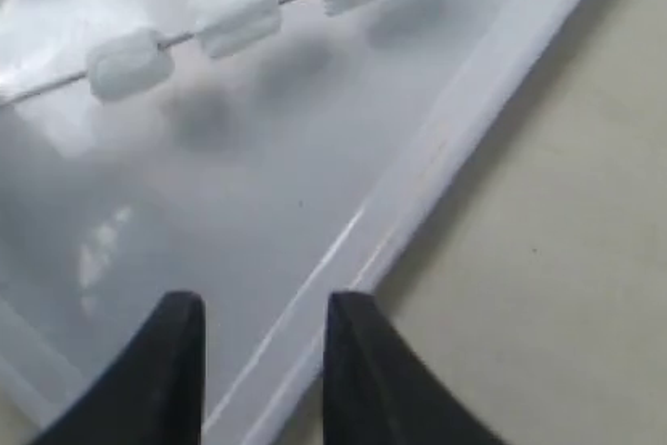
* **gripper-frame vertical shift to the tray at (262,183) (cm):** down 3.1
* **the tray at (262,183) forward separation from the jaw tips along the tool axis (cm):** 13.2
